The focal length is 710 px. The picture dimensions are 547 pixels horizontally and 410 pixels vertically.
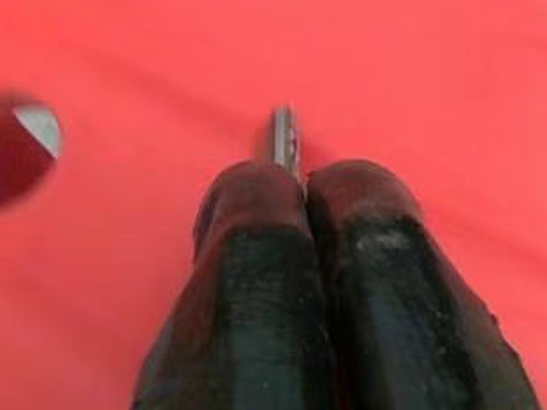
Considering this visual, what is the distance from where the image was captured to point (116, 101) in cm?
13.5

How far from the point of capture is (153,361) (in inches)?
2.50

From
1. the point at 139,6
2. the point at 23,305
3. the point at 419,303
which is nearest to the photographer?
the point at 419,303

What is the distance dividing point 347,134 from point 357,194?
0.040 meters

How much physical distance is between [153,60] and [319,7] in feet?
0.112

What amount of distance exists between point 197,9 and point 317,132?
0.128 feet

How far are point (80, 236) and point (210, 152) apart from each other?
2.7 centimetres

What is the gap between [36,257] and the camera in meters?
0.124

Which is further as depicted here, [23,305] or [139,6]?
[139,6]

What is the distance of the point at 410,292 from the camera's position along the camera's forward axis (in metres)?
0.065

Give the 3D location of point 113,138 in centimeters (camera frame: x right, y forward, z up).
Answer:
(-3.0, 13.1, 1.3)

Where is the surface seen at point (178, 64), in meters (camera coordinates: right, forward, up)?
(-0.019, 0.137, 0.028)

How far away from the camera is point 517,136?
115 mm

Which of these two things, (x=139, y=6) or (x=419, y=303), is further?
(x=139, y=6)

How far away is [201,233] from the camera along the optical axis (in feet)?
0.296

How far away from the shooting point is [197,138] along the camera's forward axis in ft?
0.418

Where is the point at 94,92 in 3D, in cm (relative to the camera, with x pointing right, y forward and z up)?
(-3.5, 13.7, 2.2)

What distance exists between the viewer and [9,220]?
128mm

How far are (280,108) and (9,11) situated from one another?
70 mm

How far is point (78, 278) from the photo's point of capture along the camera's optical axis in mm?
120

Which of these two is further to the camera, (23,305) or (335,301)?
(23,305)

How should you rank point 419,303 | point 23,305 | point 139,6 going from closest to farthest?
point 419,303 < point 23,305 < point 139,6
